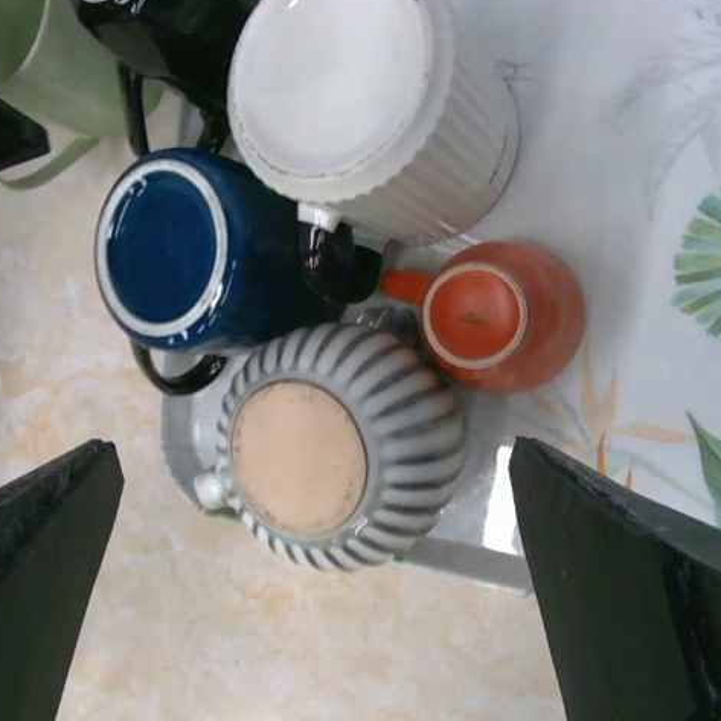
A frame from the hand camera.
Query: Is the gripper's horizontal pixel coordinate smaller or larger than the blue mug @ (208, 293)'s, when x is measured from the left edge of the camera image? Return JSON.
Result: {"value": "larger"}
Query: Suppose a half-photo thumbnail must exclude the blue mug @ (208, 293). Which half, left or right, should it show? Return JSON.
Result: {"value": "right"}
Query: In pixel coordinates where y counts downward from the top row, which of the blue mug @ (208, 293) or the light green mug @ (14, 38) has the smaller y value? Return JSON.
Result: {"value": "the light green mug"}
